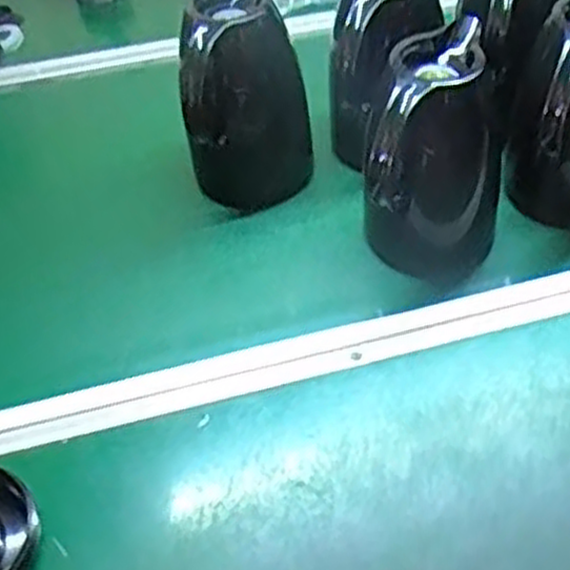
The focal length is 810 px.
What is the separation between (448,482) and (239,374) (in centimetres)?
19.9

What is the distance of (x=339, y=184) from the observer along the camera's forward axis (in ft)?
2.780

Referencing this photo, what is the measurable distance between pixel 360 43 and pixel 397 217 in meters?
0.165

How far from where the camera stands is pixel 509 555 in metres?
0.573

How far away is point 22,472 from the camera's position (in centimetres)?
65.6

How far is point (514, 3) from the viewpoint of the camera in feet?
2.459

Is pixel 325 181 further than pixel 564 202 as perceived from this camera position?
Yes

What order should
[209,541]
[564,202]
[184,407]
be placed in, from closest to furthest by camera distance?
[209,541] < [184,407] < [564,202]

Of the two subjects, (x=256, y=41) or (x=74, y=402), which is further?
(x=256, y=41)

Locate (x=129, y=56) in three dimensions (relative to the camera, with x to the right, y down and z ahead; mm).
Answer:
(-199, -297, 1064)

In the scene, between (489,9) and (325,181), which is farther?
(325,181)

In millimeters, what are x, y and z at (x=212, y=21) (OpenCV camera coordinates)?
(-64, -236, 729)

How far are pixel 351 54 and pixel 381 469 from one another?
37.3 cm

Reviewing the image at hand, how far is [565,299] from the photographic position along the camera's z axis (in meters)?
0.723

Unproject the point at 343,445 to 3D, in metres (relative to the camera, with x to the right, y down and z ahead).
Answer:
(0.047, 0.127, 0.645)

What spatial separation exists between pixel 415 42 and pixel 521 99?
144mm

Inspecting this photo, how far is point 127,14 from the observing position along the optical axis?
1244 mm

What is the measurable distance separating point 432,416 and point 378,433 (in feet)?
0.153

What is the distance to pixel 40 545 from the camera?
0.604 m

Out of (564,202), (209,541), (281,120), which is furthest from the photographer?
(281,120)

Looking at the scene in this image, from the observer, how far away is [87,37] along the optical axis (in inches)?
48.80

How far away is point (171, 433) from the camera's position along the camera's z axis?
666 millimetres

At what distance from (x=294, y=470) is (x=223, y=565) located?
3.44 inches
